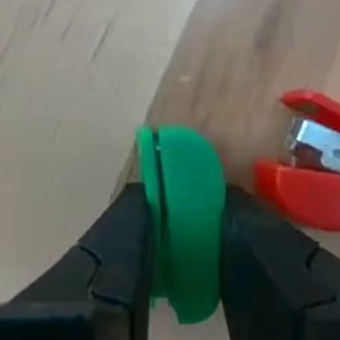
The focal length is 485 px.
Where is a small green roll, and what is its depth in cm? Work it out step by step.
Position in the image: (178, 218)
Edge pixels: (177, 125), (198, 322)
Size in the image = sqrt((198 - 177)^2 + (322 - 125)^2) = 198 px
Real size ≈ 3.8 cm
Distance = focal length * real size / size in the image = 485 * 3.8 / 198 = 9.3 cm
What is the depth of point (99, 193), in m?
0.109
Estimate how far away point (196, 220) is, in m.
0.091
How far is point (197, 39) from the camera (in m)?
0.108
